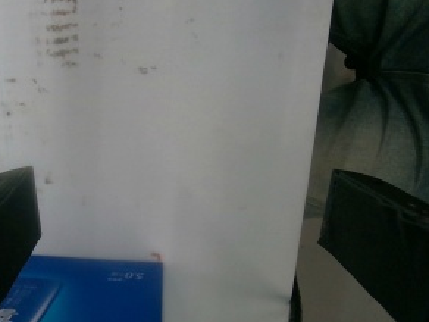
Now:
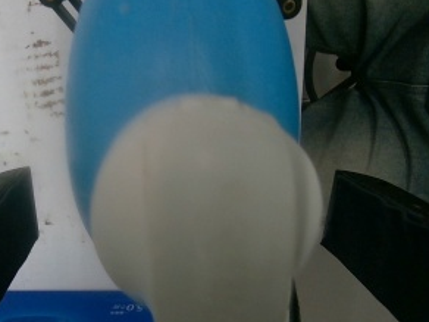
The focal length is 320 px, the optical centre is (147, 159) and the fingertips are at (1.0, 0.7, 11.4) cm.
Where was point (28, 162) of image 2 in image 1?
[33, 114]
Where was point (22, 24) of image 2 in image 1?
out of view
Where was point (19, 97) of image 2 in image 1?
[31, 43]
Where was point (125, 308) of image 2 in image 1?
[124, 275]
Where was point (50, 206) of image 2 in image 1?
[52, 163]
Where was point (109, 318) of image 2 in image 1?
[106, 284]
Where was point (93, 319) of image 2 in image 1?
[89, 284]
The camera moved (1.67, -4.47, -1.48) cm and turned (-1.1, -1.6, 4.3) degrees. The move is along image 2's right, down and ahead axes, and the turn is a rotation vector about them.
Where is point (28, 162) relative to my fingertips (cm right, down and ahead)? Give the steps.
In image 1: (33, 114)
Lens distortion: small
With the camera's turn undone = (33, 114) rotated by (1.1, 1.6, -4.3) degrees = (39, 116)
Disparity in y = 116 - 162 = -46 px
Pixels from centre = 116 - 159 = -43 px
Depth = (focal length × move down - pixels from centre × move ahead) / disparity = (320 × (-4.47) - (-43) × (-1.48)) / (-46) = (-1430.4 - 63.64) / (-46) = -1494.04 / (-46) = 32.5 cm
Right of the camera = (x - centre x) × depth / focal length = (28 - 147) × 32.5 / 320 = -12.1 cm
Down from the camera = (y - centre y) × depth / focal length = (162 - 159) × 32.5 / 320 = 0.3 cm
From the fingertips = (right, down, depth) - fingertips = (-12.1, 0.3, 32.5) - (1.0, 0.7, 11.4) = (-13.1, -0.4, 21.1) cm
Would closing now pinch that exact spot? no
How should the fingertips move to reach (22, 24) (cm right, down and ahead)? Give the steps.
In image 1: out of view, so can't triangulate
Estimated depth ≈ 29.2 cm
Right of the camera = (x - centre x) × depth / focal length = (22 - 147) × 29.2 / 320 = -11.4 cm
Down from the camera = (y - centre y) × depth / focal length = (24 - 159) × 29.2 / 320 = -12.3 cm
From the fingertips = (right, down, depth) - fingertips = (-11.4, -12.3, 29.2) - (1.0, 0.7, 11.4) = (-12.4, -13.0, 17.8) cm
Would closing now pinch that exact spot? no
